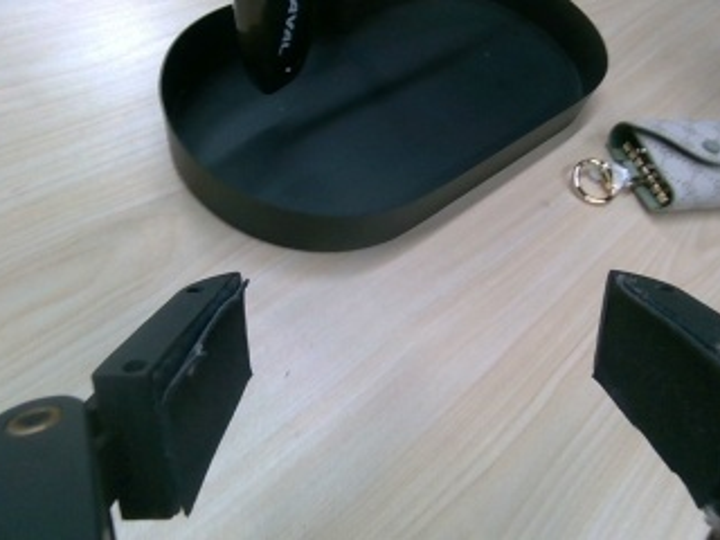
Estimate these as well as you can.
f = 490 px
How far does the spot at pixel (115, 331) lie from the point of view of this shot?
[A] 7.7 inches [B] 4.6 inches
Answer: [A]
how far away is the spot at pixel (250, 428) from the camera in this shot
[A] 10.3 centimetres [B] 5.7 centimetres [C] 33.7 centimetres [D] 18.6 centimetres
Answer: [D]
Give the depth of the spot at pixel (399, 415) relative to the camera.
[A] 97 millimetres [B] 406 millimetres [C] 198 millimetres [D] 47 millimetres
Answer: [C]
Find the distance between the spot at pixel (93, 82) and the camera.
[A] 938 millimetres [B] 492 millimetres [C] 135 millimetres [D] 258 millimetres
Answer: [D]
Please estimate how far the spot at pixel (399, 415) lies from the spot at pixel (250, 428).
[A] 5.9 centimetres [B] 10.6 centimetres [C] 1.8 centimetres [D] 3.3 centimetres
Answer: [A]
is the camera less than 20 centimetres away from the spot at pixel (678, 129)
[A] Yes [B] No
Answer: [B]
